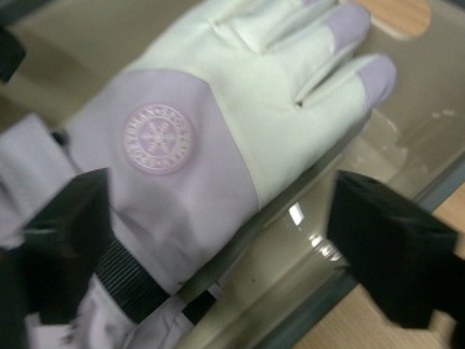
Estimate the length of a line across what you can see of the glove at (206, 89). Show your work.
Physical span ≈ 9.2 cm
Edge pixels: (159, 38), (292, 182)
Apparent span = √((292 - 159)² + (182 - 38)²) = 196 px
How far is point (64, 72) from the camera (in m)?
0.204
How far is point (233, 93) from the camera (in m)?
0.138
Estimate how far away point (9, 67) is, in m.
0.134
